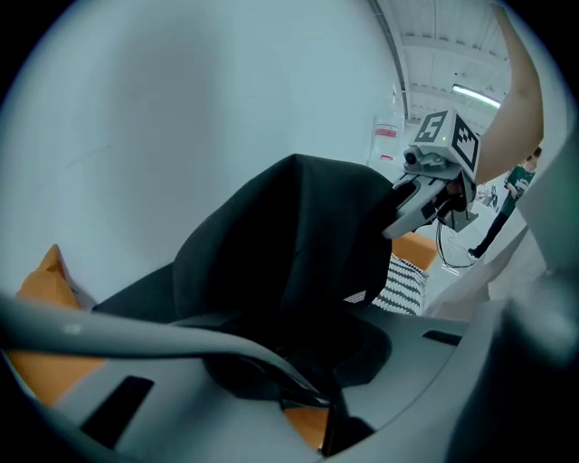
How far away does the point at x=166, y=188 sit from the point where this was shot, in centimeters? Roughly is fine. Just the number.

22

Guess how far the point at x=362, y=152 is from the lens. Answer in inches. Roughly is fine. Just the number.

35

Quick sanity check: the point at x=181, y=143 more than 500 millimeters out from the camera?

Nope

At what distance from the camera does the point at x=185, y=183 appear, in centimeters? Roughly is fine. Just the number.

25

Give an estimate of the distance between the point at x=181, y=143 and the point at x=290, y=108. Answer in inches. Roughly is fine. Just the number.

13

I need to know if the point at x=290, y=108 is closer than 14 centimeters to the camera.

Nope

